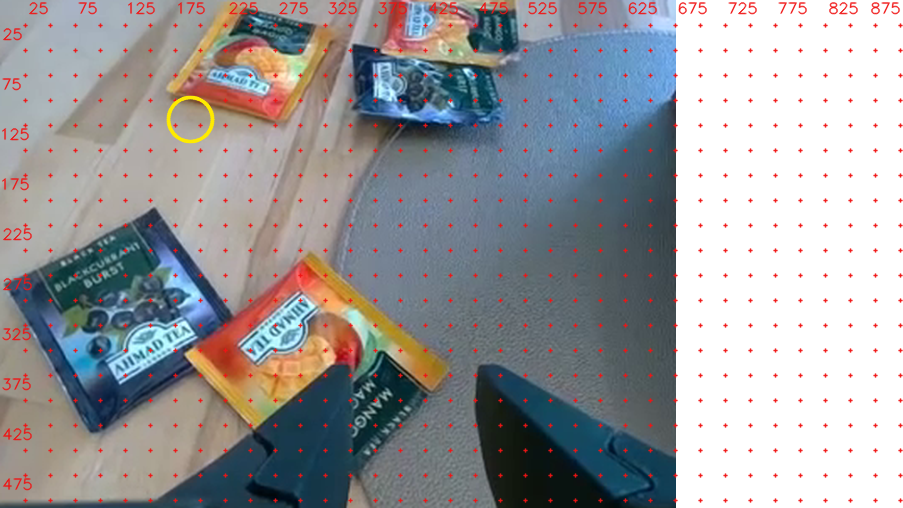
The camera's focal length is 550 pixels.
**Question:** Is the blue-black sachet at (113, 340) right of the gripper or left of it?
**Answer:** Hmm, left.

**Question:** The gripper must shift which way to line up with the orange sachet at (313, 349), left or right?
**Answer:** Confirmed: left.

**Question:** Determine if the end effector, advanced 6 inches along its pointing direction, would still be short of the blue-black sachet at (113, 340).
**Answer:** No.

